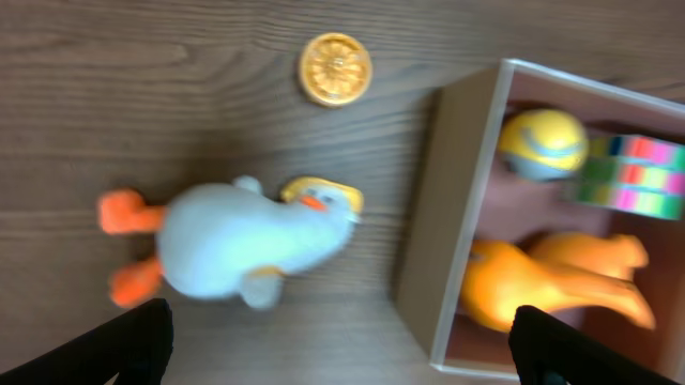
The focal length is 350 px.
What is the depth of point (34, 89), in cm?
24.4
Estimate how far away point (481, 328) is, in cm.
29.0
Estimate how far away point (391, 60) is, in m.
0.280
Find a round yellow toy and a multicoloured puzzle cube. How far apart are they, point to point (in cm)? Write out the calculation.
Round yellow toy: at (543, 140), depth ~ 24.8 cm
Multicoloured puzzle cube: at (628, 181), depth ~ 25.9 cm
Difference across the image ~ 7.7 cm
Depth difference = 25.9 - 24.8 = 1.1 cm
Total distance = sqrt(difference across the image**2 + depth difference**2) = sqrt(7.7**2 + 1.1**2) = 7.8 cm
